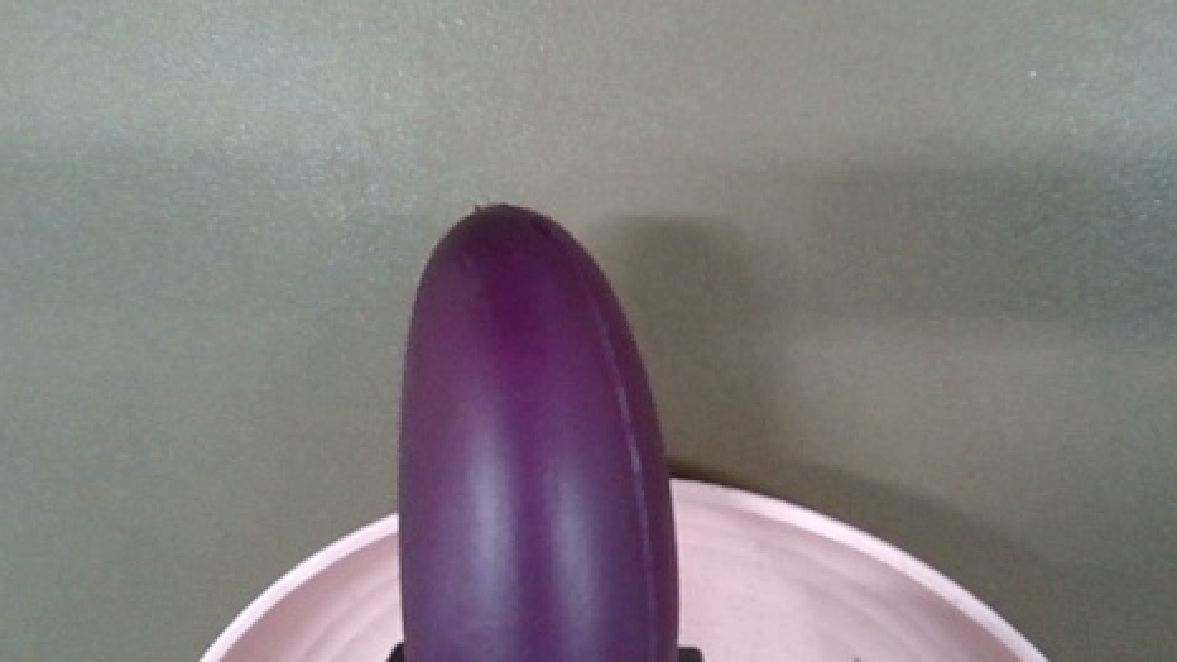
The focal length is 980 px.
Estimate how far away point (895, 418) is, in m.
0.182
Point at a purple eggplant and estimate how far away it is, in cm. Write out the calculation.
Pixel: (534, 491)
Edges: (403, 585), (676, 588)
Size in pixels = √((676 - 403)² + (588 - 585)²) = 273 px
True size ≈ 3.5 cm
Distance = focal length · true size / size in pixels = 980 · 3.5 / 273 = 12.6 cm
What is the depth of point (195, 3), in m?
0.182
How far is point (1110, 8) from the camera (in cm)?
16.3
